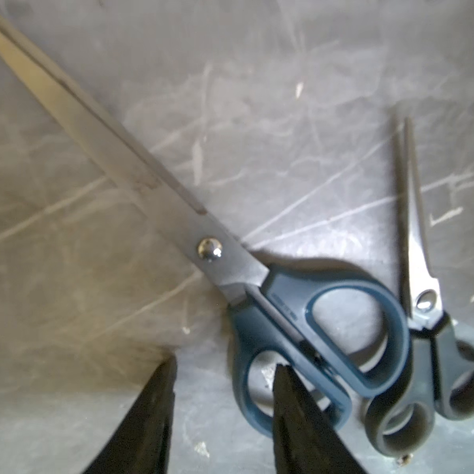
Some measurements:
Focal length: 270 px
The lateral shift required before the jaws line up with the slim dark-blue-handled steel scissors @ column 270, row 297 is 16 mm to the right.
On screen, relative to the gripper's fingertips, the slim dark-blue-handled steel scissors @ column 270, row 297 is higher.
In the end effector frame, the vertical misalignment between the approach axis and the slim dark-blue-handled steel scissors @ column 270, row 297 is 32 mm up.
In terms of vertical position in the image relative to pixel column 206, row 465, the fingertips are further up.
